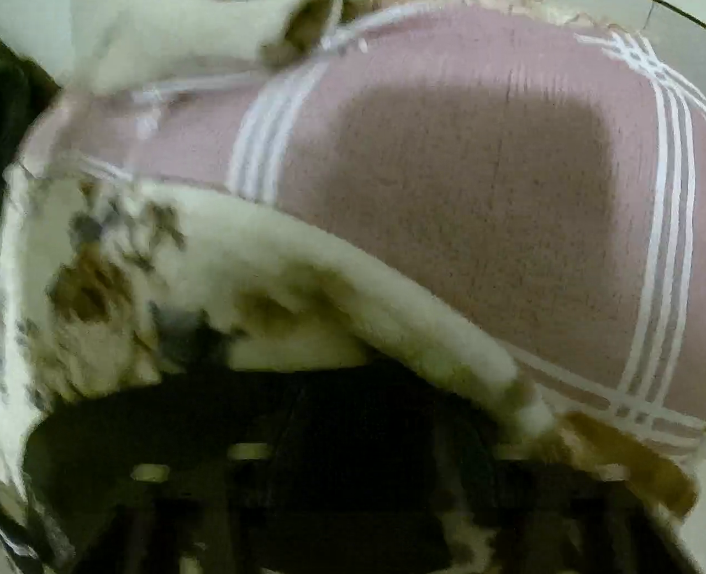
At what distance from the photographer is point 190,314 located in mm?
134

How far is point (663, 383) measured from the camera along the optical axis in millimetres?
93

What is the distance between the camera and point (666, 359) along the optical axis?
0.094 meters

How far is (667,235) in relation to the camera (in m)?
0.095

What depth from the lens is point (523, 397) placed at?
8.0 centimetres

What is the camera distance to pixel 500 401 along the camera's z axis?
82 mm

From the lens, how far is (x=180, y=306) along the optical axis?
5.36 inches

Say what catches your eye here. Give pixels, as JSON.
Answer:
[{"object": "rumpled white blanket", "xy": [188, 6]}, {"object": "fluffy floral cover", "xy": [105, 277]}]
